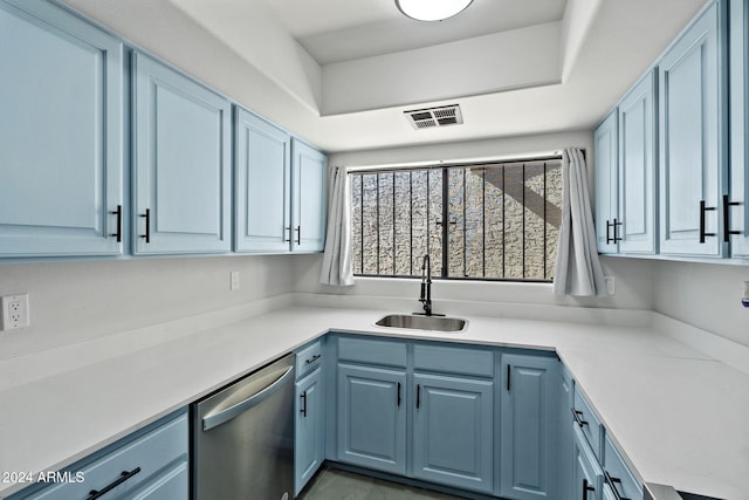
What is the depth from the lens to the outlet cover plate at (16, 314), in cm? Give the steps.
Edges: (14, 294), (14, 329)
True span across the line of sight ≈ 12.1 cm
Apparent span = 329 - 294 = 35 px
Focal length ≈ 350 px
Distance from the camera = focal length × true span / apparent span = 350 × 12.1 / 35 = 121.0 cm
